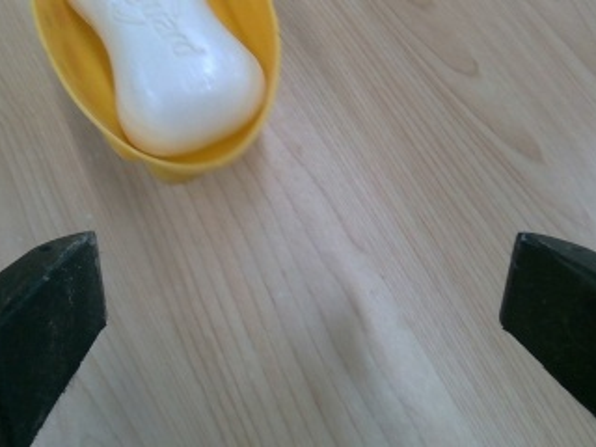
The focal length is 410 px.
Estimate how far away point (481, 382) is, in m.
0.158
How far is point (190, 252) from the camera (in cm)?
16.9
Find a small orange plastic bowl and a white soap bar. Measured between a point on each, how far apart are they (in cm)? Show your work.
Small orange plastic bowl: at (71, 41), depth ≈ 14.6 cm
White soap bar: at (189, 79), depth ≈ 12.6 cm
Gap in the image plane ≈ 5.1 cm
Depth gap = 14.6 - 12.6 = 2.0 cm
Total distance = sqrt(gap in the image plane^2 + depth gap^2) = sqrt(5.1^2 + 2.0^2) = 5.5 cm
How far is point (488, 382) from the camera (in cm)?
15.8
